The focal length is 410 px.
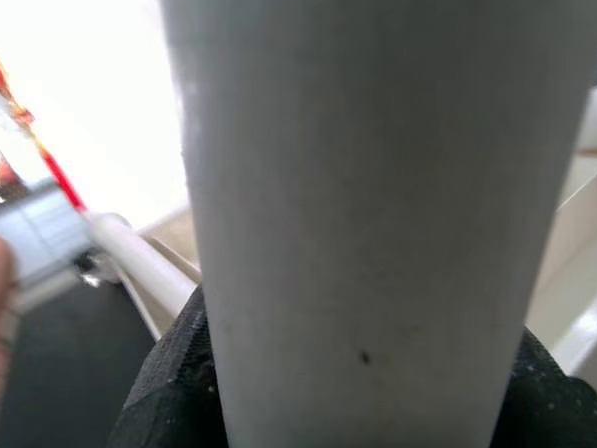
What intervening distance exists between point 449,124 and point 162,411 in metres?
0.055

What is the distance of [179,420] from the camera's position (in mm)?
58

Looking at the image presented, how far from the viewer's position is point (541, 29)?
0.154 feet

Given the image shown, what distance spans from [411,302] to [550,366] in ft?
0.103

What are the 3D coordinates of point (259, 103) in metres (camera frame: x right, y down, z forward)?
(-0.005, -0.015, 0.051)

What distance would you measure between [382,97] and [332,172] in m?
0.011

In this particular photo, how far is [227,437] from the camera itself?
0.209ft

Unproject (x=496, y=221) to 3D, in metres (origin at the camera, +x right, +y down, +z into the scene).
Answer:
(0.026, 0.000, 0.053)

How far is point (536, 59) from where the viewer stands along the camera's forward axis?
4.8 cm

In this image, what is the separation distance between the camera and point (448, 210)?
0.168 ft

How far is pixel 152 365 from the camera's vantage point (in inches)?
2.60

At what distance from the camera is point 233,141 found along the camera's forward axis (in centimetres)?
5.5

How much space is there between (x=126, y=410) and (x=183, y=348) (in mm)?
12

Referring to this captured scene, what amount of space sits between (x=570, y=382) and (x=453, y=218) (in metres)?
0.038

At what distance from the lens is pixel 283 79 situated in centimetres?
4.9

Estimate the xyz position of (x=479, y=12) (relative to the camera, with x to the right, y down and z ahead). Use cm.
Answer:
(2.0, -2.4, 4.5)

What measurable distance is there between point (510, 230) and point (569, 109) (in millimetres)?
17

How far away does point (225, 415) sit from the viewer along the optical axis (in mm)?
63
